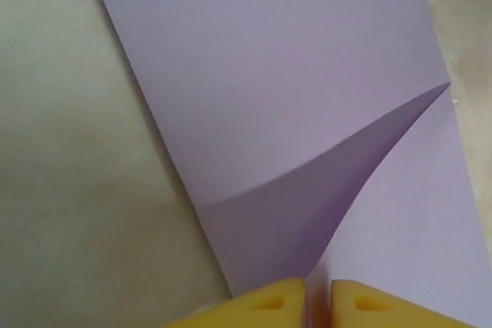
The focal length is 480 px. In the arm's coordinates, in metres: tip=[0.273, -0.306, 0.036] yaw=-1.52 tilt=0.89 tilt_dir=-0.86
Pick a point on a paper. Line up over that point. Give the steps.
Paper: pixel (275, 53)
Where the gripper would land: (256, 281)
Error right in the picture ≈ 0.004 m
Error up in the picture ≈ 0.053 m
Picture right, in the arm's axes = (cos(yaw), sin(yaw)) = (cos(-1.52), sin(-1.52)) = (0.051, -0.999)
Picture up, in the arm's axes = (-sin(yaw), cos(yaw)) = (0.999, 0.051)
Move = error right × picture right + error up × picture up = 0.004 × (0.051, -0.999) + 0.053 × (0.999, 0.051) = (0.053, -0.001) m
Target = tip + move = (0.273, -0.306) + (0.053, -0.001) = (0.326, -0.307) m
Distance to move = √(0.053² + (-0.001)²) = 0.053 m
Lined up to begin with (within 0.02 m)? 0.053 ≥ 0.02, so no
